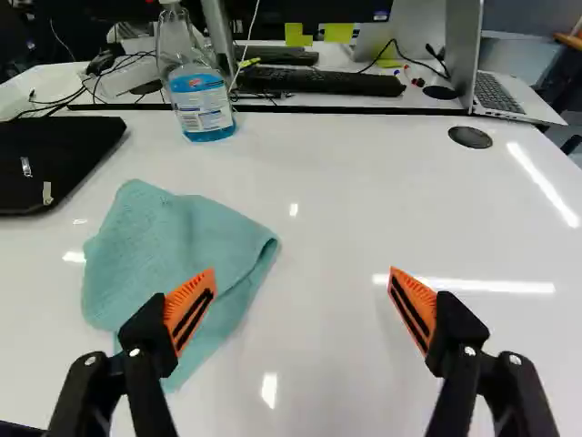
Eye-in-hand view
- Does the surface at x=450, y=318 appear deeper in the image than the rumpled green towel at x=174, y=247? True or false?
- False
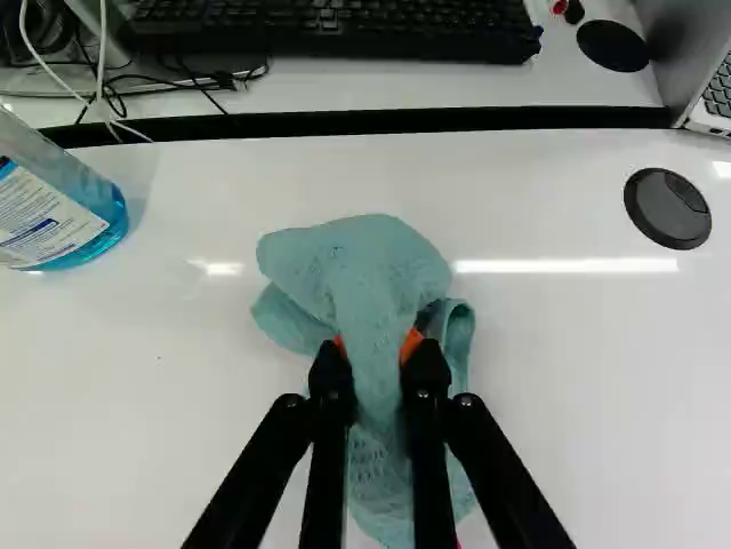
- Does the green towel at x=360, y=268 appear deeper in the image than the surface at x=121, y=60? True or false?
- False
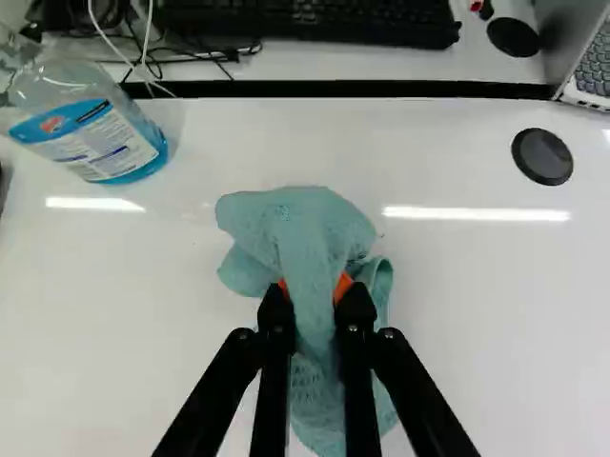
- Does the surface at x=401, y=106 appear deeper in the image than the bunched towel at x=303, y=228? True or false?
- True
